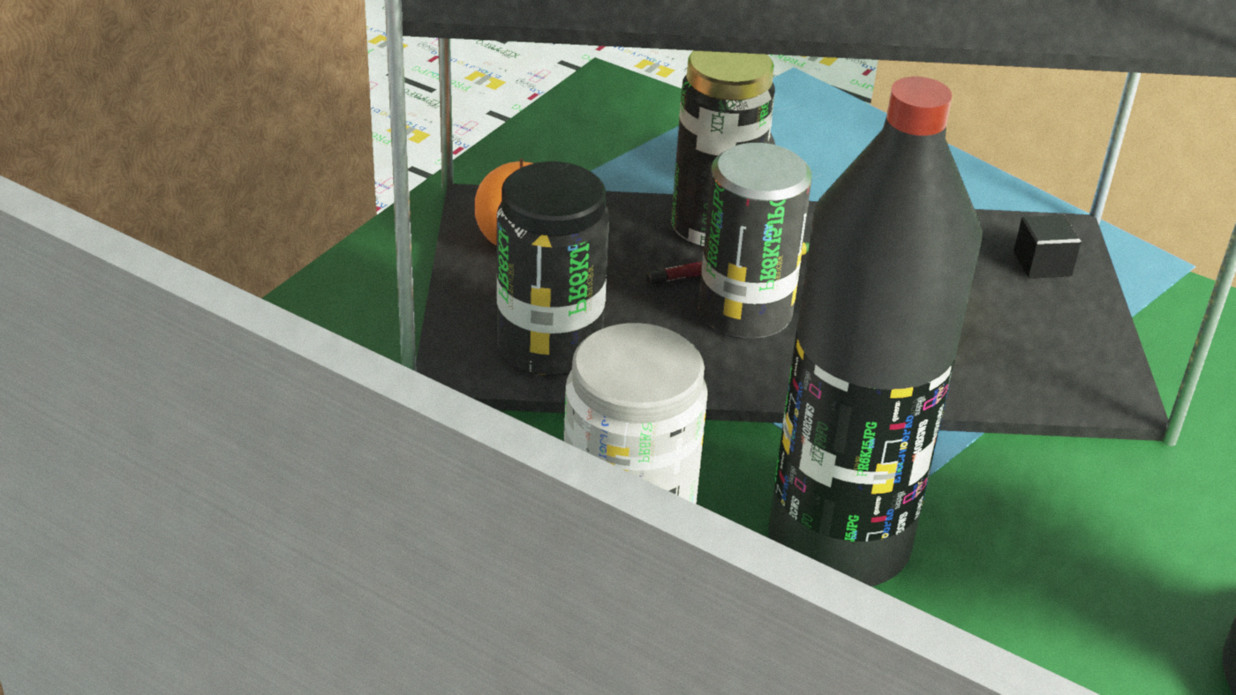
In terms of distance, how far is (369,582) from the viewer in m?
0.790

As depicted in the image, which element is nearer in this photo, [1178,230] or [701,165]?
[701,165]

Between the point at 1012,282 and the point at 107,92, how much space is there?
0.730 m

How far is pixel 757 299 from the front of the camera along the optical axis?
3.682 ft

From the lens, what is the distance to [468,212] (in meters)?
1.252

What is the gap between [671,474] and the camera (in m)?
0.933

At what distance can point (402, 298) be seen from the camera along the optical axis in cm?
103.3

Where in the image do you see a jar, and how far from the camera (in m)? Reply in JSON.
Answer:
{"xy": [550, 265], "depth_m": 1.045}

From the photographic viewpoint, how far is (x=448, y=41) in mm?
1200

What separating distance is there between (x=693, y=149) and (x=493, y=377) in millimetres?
221

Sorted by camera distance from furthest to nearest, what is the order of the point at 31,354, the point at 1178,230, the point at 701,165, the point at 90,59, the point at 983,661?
1. the point at 1178,230
2. the point at 90,59
3. the point at 701,165
4. the point at 31,354
5. the point at 983,661

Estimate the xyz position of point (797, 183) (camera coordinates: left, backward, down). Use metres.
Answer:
(-0.116, -1.081, -0.106)

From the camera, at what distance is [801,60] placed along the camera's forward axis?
3.029 meters

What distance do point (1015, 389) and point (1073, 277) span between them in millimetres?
146

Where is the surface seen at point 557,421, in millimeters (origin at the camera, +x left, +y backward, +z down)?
(39, -1091, 48)

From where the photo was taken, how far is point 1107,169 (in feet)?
4.125

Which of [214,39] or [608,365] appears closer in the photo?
[608,365]

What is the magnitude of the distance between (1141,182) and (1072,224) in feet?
4.383
